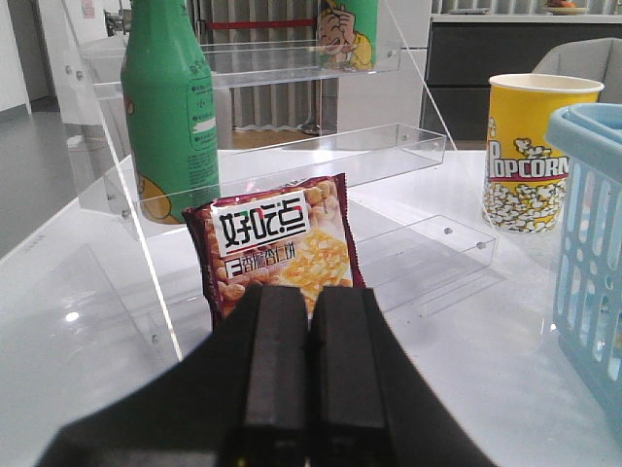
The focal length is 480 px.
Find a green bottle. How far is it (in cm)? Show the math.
Pixel: (165, 70)
Edge pixels: (126, 115), (213, 104)
Apparent span = sqrt((213 - 126)**2 + (115 - 104)**2) = 88 px
True span ~ 6.3 cm
Distance = focal length * true span / apparent span = 480 * 6.3 / 88 = 34.4 cm
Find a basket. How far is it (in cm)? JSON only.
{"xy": [586, 130], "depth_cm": 30.5}
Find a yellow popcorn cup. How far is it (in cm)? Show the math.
Pixel: (526, 169)
Edge pixels: (538, 231), (546, 75)
Apparent span = sqrt((546 - 538)**2 + (231 - 75)**2) = 156 px
True span ~ 19.5 cm
Distance = focal length * true span / apparent span = 480 * 19.5 / 156 = 60.0 cm
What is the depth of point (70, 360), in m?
0.384
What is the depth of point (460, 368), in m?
0.376
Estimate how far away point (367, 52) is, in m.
0.523
